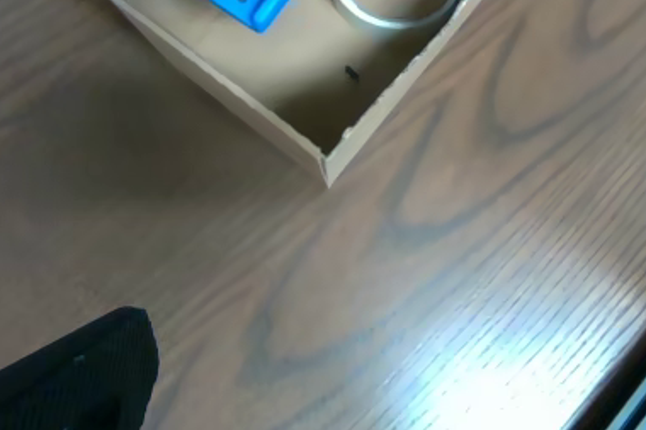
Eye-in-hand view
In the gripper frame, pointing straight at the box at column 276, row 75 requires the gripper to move down.
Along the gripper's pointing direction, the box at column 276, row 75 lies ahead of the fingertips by 0.28 m.
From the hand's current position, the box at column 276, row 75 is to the left.
